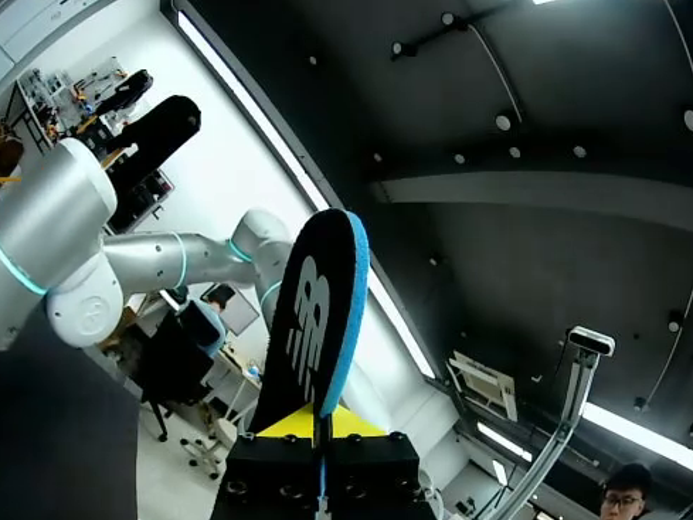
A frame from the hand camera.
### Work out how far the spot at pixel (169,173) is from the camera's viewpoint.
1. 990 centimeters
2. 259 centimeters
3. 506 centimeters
2

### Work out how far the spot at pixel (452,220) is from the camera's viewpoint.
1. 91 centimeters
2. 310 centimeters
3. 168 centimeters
2

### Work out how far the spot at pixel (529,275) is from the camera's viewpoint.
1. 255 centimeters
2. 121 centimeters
1

